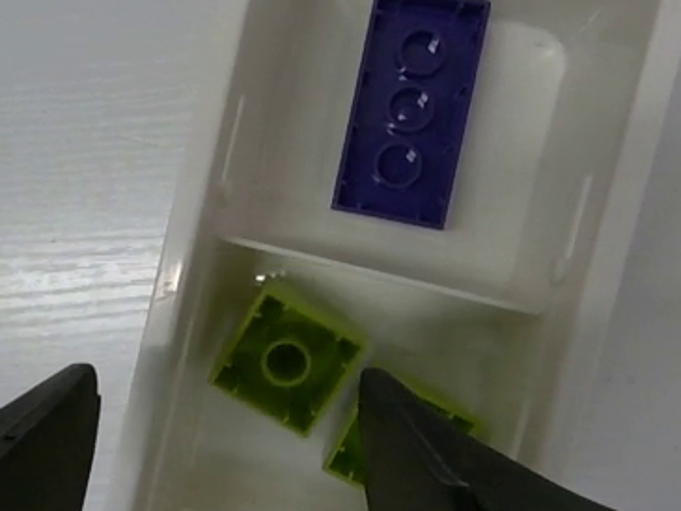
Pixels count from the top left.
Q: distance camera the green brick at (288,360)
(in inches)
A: It's roughly 7.8 in from the lens.
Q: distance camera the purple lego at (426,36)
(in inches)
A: It's roughly 7.9 in from the lens.
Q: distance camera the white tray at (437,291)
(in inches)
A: It's roughly 8.4 in from the lens.
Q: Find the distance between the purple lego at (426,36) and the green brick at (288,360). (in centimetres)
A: ~9.7 cm
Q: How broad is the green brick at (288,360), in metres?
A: 0.032 m
